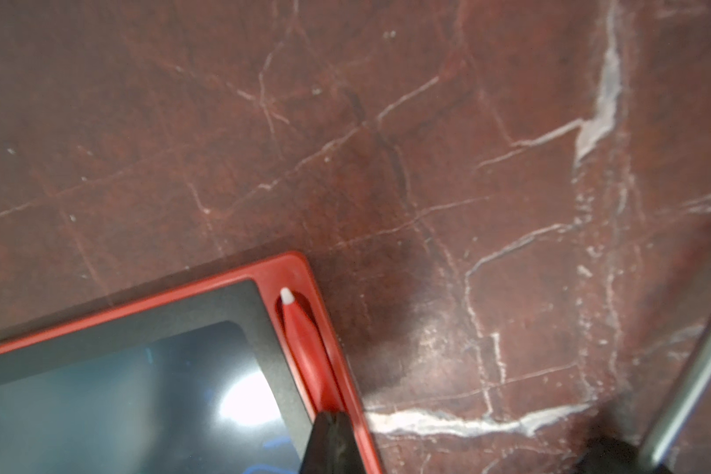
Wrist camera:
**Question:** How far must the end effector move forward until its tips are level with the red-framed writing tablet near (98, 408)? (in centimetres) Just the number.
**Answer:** 0.6

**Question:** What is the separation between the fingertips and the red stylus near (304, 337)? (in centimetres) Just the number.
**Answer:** 3.2

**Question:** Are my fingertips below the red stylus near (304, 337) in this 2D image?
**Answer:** yes

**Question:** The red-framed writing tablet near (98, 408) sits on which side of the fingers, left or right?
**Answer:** left

